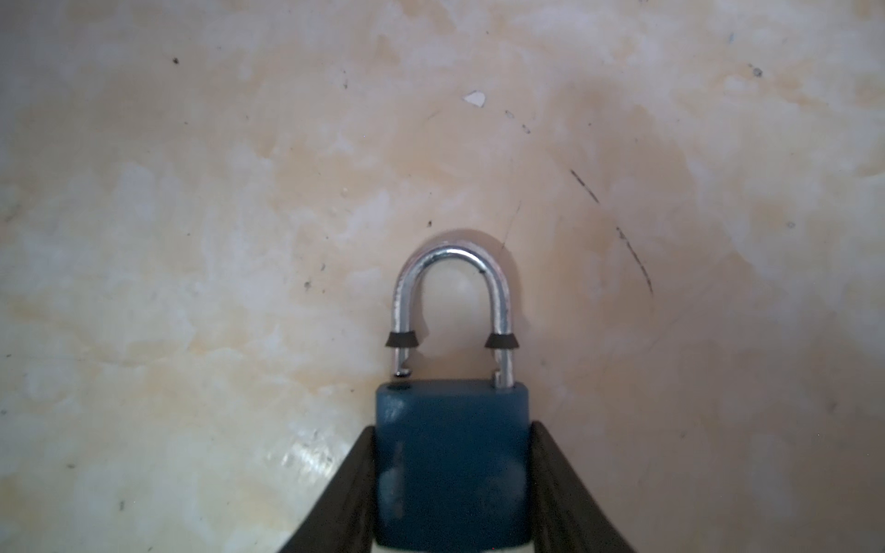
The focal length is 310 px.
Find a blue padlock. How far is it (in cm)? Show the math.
Position in the image: (450, 427)
Endpoints: (376, 396), (528, 396)
Apparent size = 528 − 376 = 152 px
Physical size ≈ 4.2 cm
Depth = focal length × physical size ÷ apparent size = 310 × 4.2 ÷ 152 = 8.6 cm
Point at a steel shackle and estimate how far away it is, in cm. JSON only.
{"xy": [465, 250], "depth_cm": 9.9}
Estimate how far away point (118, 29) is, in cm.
11.3
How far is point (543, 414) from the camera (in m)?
0.100
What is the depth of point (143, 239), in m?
0.106
